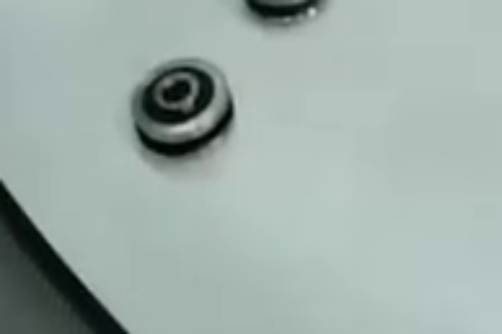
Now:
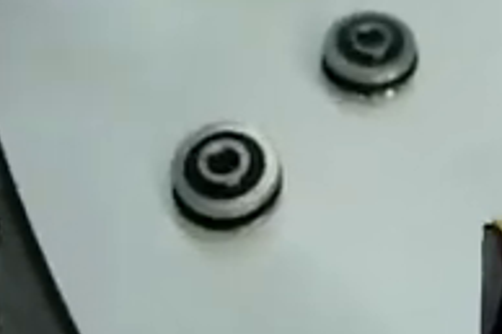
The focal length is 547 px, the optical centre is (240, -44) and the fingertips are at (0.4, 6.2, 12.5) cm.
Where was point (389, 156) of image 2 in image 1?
[321, 67]
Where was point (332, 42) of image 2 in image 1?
out of view
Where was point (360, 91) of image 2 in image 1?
[283, 14]
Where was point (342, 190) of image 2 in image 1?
[287, 103]
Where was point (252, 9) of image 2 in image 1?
out of view
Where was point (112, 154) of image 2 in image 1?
[71, 113]
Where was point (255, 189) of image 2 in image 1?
[209, 109]
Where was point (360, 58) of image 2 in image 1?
out of view
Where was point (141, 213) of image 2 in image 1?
[107, 150]
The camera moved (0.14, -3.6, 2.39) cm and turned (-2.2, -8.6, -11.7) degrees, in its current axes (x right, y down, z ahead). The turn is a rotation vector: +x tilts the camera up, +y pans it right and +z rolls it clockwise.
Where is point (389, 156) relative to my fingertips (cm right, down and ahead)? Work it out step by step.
Match in image 1: (321, 67)
Lens distortion: too large to triangulate
Estimated depth ≈ 20.8 cm
Right of the camera ≈ 6.1 cm
Down from the camera ≈ 8.2 cm
From the fingertips = (right, down, depth) - fingertips = (6.1, 8.2, 20.8) - (0.4, 6.2, 12.5) = (5.7, 2.0, 8.3) cm
Between the fingers? no
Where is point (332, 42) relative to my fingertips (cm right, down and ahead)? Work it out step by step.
Match in image 1: out of view, so can't triangulate
Estimated depth ≈ 23.9 cm
Right of the camera ≈ 4.1 cm
Down from the camera ≈ 3.9 cm
From the fingertips = (right, down, depth) - fingertips = (4.1, 3.9, 23.9) - (0.4, 6.2, 12.5) = (3.7, -2.3, 11.4) cm
Between the fingers? no
